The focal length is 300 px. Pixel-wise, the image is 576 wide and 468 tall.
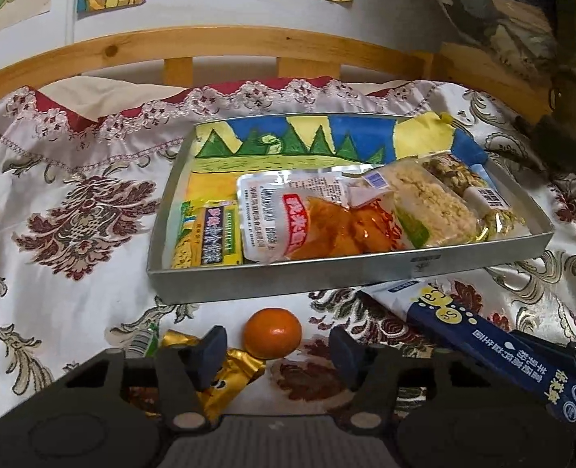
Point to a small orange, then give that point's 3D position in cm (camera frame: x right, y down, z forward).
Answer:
(272,332), at (-0.8, 5.3, 15.6)

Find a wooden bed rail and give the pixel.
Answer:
(235, 47)

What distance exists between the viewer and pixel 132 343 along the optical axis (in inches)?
6.11

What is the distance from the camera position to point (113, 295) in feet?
0.60

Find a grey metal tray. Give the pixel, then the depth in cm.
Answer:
(357, 269), 18.9 cm

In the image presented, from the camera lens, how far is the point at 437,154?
0.30 m

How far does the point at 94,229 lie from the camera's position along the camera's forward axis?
9.33 inches

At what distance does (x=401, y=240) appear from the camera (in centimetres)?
20.2

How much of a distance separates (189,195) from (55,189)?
19.9 cm

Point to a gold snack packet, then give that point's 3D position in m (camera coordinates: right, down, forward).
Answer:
(231,378), at (-0.030, 0.077, 0.146)

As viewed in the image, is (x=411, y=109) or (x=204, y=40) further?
(x=411, y=109)

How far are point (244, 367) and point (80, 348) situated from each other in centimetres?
10.5

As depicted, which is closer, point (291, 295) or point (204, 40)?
point (291, 295)

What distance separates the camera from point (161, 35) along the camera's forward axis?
14.21 inches

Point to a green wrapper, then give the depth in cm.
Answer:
[146, 340], 15.8 cm

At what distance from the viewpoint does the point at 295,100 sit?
1.293 ft

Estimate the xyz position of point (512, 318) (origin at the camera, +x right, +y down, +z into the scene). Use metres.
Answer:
(0.168, 0.058, 0.171)

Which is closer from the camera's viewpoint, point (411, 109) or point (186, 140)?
point (186, 140)

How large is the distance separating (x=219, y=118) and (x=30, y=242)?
273 mm

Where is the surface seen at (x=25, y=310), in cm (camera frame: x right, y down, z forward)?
(-19.6, 5.2, 15.5)

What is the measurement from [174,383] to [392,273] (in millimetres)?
164

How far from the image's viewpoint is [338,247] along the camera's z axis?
195mm
